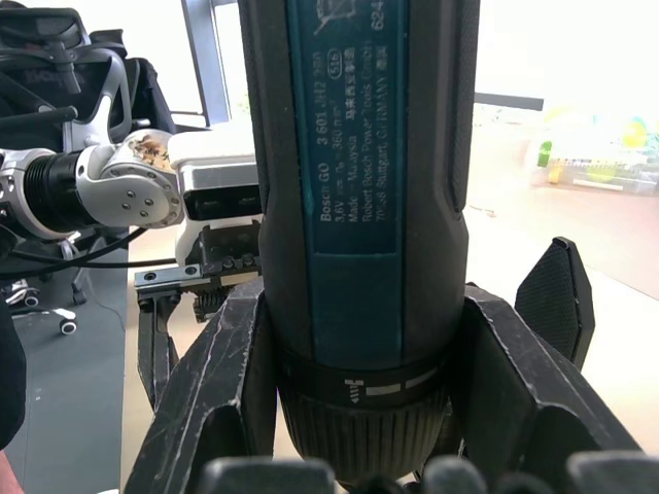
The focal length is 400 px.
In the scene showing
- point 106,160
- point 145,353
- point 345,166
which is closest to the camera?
point 345,166

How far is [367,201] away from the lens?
6.0 centimetres

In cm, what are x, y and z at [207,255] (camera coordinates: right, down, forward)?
(-5.7, 0.5, 18.8)

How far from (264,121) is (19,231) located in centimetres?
31.4

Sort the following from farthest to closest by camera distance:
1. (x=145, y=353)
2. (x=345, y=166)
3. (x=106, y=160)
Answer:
(x=106, y=160), (x=145, y=353), (x=345, y=166)

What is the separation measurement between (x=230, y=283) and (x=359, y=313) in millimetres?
128

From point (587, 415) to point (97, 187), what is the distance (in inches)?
11.21

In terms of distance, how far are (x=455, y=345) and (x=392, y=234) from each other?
3.0cm

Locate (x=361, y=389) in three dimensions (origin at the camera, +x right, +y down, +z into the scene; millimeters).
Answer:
(6, 25, 70)

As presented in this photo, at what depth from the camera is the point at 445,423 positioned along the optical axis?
88 millimetres

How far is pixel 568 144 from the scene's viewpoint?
19.61 inches

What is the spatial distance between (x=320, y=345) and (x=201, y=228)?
5.70 inches

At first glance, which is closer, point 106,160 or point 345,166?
point 345,166

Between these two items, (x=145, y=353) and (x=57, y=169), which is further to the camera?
(x=57, y=169)

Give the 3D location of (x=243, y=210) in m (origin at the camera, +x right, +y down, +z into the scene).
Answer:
(-0.040, -0.016, 0.187)

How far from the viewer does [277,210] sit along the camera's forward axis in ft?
0.212

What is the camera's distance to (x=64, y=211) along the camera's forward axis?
11.04 inches

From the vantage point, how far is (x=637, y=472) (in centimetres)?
4.8

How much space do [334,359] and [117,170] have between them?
243 mm

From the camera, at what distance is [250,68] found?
0.061 m

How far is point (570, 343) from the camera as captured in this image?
0.391ft

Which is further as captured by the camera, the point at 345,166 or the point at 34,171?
the point at 34,171

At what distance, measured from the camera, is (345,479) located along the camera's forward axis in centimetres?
8.3
